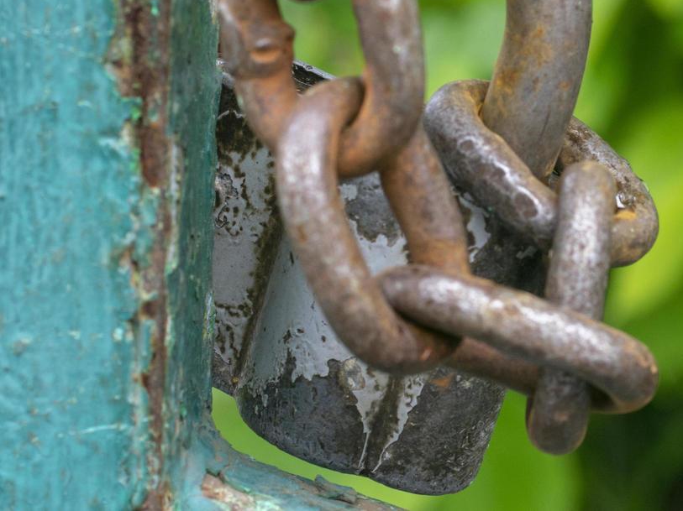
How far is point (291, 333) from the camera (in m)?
0.679
